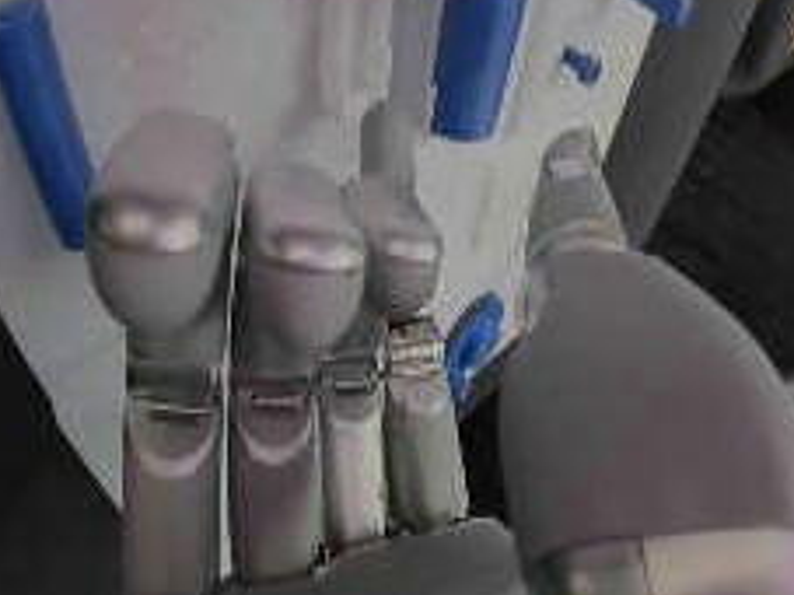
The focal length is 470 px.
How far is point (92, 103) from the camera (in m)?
0.093
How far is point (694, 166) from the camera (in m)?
1.763
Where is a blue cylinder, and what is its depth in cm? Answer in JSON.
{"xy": [484, 8], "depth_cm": 13.7}
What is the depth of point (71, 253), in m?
0.107
